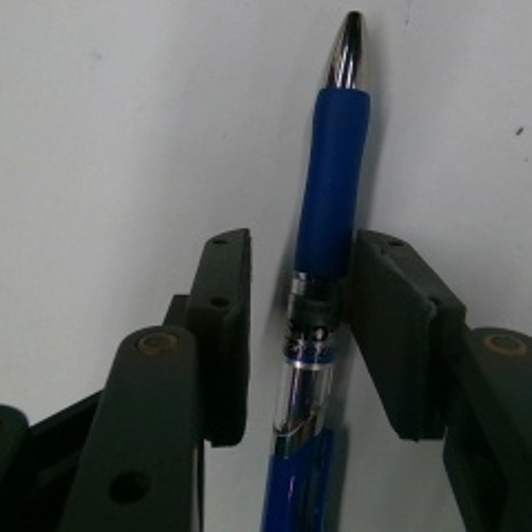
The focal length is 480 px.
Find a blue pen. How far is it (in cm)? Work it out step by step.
Pixel: (300, 455)
Opposite edges: (295, 270), (343, 275)
Size in the image = sqrt((343 - 295)^2 + (275 - 270)^2) = 48 px
Real size: about 1.0 cm
Depth = focal length * real size / size in the image = 480 * 1.0 / 48 = 10.0 cm
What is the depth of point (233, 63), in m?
0.11
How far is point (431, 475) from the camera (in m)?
0.11
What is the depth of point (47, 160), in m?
0.14
